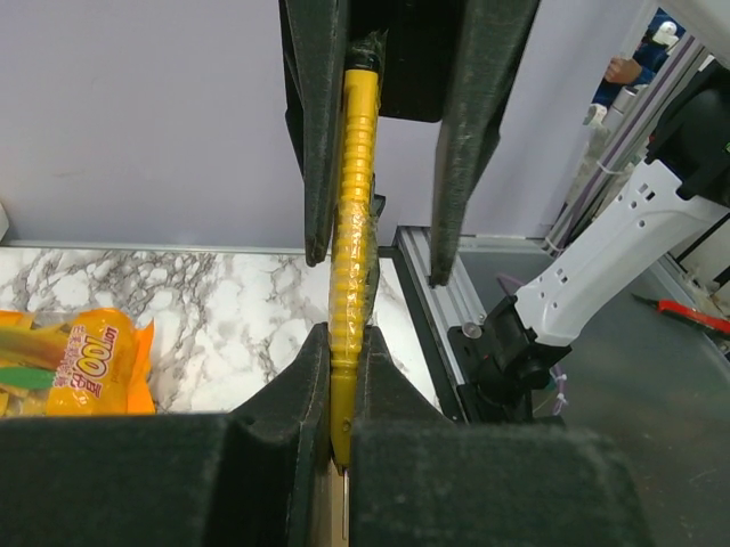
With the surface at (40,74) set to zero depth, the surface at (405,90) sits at -312 mm.
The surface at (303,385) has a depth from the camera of 93 mm.
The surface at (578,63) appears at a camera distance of 630 mm.
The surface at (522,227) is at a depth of 845 mm.
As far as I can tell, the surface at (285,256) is 667 mm from the camera.
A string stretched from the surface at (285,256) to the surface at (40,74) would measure 354 mm.
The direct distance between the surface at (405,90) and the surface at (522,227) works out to 734 mm.
